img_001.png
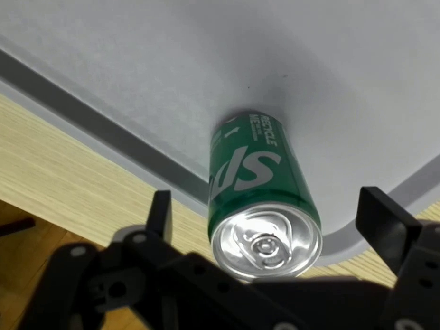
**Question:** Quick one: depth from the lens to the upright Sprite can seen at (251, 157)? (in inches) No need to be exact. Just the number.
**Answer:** 7

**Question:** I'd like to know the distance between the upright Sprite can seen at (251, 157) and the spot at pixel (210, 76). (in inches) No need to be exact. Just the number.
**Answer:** 3

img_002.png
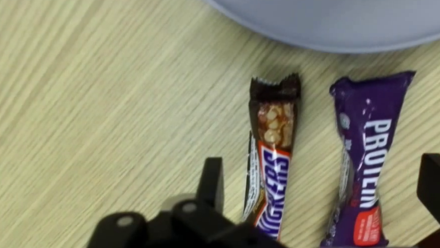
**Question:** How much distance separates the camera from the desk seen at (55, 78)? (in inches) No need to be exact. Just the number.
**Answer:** 10

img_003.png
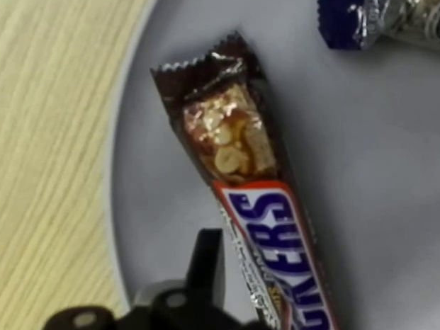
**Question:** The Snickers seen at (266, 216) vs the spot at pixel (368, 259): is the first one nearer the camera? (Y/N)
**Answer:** Y

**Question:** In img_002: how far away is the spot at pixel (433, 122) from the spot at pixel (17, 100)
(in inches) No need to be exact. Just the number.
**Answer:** 11

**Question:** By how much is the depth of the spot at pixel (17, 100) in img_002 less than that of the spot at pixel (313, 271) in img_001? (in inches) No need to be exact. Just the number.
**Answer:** 3

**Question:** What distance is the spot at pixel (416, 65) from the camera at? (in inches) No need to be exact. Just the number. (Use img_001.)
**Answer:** 9

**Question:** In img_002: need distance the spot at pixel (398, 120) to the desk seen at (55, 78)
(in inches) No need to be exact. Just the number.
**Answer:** 9

